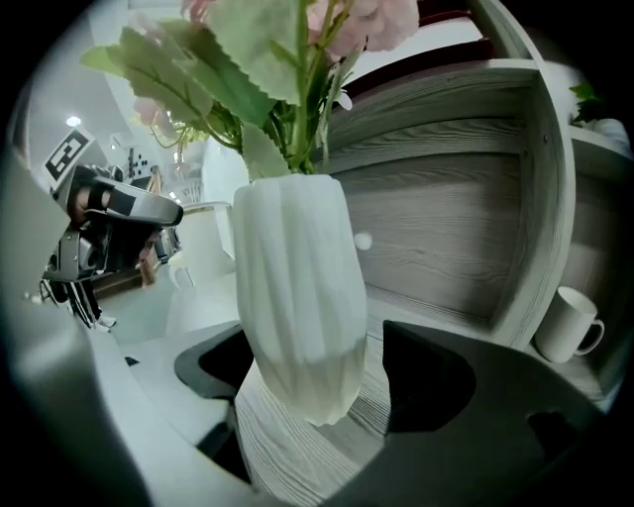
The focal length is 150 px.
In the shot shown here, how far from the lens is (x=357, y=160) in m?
0.287

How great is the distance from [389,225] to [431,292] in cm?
16.3

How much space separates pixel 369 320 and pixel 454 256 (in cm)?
19.4

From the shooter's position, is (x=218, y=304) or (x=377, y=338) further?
(x=218, y=304)

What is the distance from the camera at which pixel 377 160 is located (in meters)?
0.255

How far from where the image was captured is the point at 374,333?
8.95 inches

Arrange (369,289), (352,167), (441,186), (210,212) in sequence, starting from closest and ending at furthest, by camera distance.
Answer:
(441,186), (352,167), (369,289), (210,212)

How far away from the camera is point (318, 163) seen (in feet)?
1.186

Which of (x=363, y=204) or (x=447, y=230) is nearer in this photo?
(x=447, y=230)

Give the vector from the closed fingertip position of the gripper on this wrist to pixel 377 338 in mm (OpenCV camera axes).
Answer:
(107, 88, 110)

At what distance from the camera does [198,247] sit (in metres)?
0.816

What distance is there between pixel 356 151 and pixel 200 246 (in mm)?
1012

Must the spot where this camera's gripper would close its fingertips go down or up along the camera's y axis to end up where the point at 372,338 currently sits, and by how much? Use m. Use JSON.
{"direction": "down", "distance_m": 0.088}

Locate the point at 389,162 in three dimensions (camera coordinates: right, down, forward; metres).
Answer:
(0.140, -0.172, 0.247)

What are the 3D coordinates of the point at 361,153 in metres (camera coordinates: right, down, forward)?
(0.091, -0.204, 0.272)

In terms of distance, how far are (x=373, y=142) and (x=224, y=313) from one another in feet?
1.591

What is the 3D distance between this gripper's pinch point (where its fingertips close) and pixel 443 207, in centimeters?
27.5

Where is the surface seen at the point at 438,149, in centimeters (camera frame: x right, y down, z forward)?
(19.3, -16.5, 17.1)

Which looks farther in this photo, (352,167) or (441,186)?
(352,167)

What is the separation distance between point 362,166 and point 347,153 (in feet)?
0.146

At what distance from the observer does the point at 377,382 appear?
0.475ft

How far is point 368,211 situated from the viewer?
320 millimetres

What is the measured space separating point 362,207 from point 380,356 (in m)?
0.294

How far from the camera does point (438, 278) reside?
9.42 inches

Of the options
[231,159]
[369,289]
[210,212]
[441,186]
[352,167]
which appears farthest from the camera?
[231,159]

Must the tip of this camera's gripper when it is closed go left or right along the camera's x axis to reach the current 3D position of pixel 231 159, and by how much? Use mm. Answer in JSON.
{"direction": "left", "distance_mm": 638}

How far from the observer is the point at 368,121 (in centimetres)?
18.3
